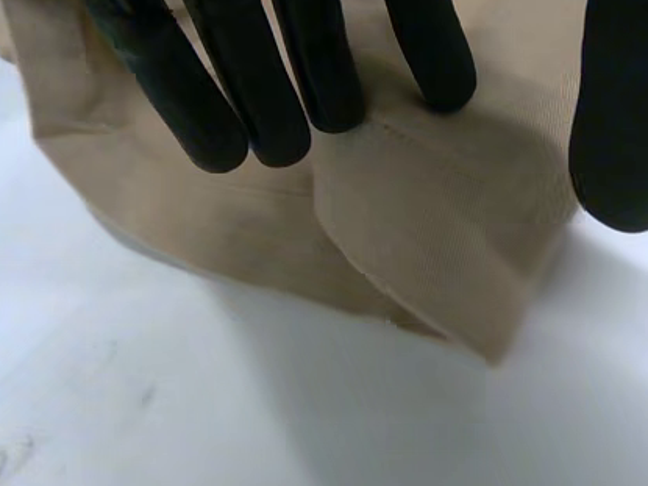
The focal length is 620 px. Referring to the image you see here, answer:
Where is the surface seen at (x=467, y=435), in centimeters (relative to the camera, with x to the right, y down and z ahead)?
(4.0, 5.3, 16.9)

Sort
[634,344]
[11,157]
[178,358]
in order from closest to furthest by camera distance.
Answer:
[634,344]
[178,358]
[11,157]

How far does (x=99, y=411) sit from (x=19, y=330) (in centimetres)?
5.1

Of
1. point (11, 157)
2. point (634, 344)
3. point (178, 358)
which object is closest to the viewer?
point (634, 344)

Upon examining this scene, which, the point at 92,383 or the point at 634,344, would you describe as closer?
the point at 634,344

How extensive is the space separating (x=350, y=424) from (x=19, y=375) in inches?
4.71

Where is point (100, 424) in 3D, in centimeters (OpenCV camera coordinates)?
(-7.0, 5.7, 20.4)

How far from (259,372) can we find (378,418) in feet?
0.135

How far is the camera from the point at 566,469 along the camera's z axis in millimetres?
157

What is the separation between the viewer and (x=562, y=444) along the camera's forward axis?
0.526 ft

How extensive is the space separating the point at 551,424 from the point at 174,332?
0.406 ft

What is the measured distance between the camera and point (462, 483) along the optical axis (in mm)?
163

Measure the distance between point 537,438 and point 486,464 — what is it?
0.051ft

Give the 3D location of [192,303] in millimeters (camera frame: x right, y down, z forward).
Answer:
(-44, 21, 218)

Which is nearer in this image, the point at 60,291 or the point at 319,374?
the point at 319,374

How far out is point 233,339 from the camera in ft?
0.675

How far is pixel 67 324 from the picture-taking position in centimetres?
22.9

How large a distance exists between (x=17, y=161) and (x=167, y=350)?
135mm

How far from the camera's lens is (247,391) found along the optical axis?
19.5 cm

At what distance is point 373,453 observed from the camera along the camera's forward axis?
174 millimetres

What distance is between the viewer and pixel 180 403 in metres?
0.200

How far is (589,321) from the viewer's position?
0.174 m

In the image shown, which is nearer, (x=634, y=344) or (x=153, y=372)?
(x=634, y=344)
